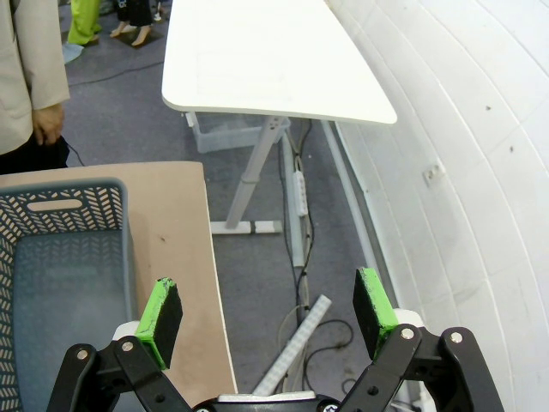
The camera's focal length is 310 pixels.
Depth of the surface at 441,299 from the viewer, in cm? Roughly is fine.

Somewhere near 119 cm.

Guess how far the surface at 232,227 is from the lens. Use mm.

1430 mm from the camera.

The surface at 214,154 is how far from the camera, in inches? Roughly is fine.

About 65 in.

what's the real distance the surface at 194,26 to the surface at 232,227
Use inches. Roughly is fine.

Best guess: 36 in.

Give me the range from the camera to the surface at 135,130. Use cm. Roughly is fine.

About 157 cm.

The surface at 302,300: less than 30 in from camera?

No.

